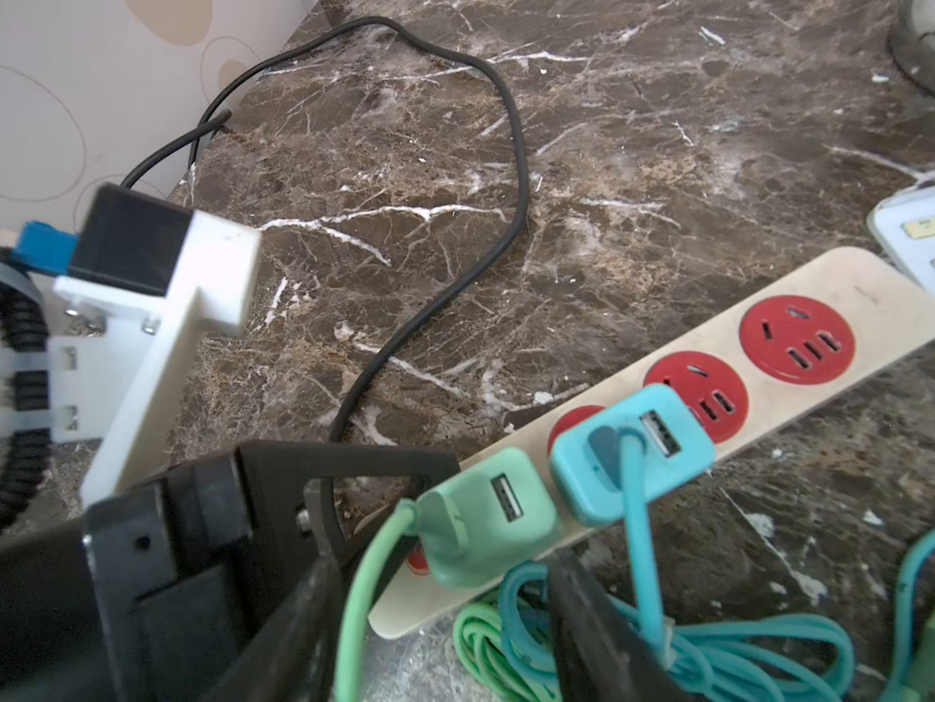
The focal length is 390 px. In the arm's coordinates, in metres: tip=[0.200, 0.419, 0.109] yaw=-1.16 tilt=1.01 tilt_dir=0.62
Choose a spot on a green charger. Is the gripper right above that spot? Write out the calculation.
Green charger: at (487, 516)
Where the gripper would land: (487, 577)
Gap right in the picture: about 0.002 m
Gap up in the picture: about 0.017 m
Picture right, in the arm's axes = (cos(yaw), sin(yaw)) = (cos(-1.16), sin(-1.16)) = (0.399, -0.917)
Picture up, in the arm's axes = (-sin(yaw), cos(yaw)) = (0.917, 0.399)
Move = gap right * picture right + gap up * picture up = 0.002 * (0.399, -0.917) + 0.017 * (0.917, 0.399) = (0.016, 0.005) m
New position = tip + move = (0.200, 0.419) + (0.016, 0.005) = (0.216, 0.424) m
Length of the move = sqrt(0.016^2 + 0.005^2) = 0.017 m
Lined up (within 0.02 m)? 0.017 < 0.02, so yes
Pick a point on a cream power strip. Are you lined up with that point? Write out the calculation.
Cream power strip: at (831, 292)
Where the gripper would land: (487, 577)
Gap right in the picture: about 0.138 m
Gap up in the picture: about 0.092 m
Picture right, in the arm's axes = (cos(yaw), sin(yaw)) = (cos(-1.16), sin(-1.16)) = (0.399, -0.917)
Picture up, in the arm's axes = (-sin(yaw), cos(yaw)) = (0.917, 0.399)
Move = gap right * picture right + gap up * picture up = 0.138 * (0.399, -0.917) + 0.092 * (0.917, 0.399) = (0.139, -0.090) m
New position = tip + move = (0.200, 0.419) + (0.139, -0.090) = (0.339, 0.329) m
Length of the move = sqrt(0.139^2 + (-0.090)^2) = 0.166 m
Lined up (within 0.02 m)? 0.166 >= 0.02, so no
